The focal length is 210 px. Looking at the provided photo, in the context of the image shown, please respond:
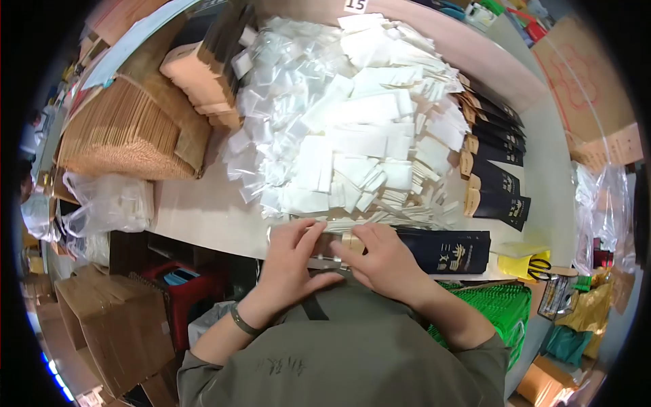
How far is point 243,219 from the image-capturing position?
41.0 cm

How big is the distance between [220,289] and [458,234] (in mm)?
989

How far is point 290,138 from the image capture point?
1.219ft

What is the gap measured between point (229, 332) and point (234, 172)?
31.1 centimetres

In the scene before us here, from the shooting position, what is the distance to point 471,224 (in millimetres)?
428

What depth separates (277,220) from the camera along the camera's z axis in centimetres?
41.2

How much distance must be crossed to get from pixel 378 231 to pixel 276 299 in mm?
182

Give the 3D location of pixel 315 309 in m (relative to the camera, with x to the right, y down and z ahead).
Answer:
(-0.025, 0.147, 0.304)

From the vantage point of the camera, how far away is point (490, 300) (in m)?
0.60

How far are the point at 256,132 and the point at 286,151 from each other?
7.4cm

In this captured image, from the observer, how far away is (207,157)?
41.8 cm

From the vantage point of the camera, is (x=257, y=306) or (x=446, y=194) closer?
(x=257, y=306)

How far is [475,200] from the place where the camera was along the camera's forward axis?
0.42 metres

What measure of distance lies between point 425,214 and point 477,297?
620 millimetres

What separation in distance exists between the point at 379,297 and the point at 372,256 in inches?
3.48

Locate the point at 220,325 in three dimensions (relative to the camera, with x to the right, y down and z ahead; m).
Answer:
(-0.175, 0.174, 0.261)

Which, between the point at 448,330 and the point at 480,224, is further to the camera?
the point at 480,224

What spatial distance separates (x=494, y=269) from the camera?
0.43 m

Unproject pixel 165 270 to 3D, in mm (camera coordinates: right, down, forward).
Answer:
(-777, 258, 721)

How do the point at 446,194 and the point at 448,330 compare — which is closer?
the point at 448,330

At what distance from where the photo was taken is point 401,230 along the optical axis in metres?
0.37
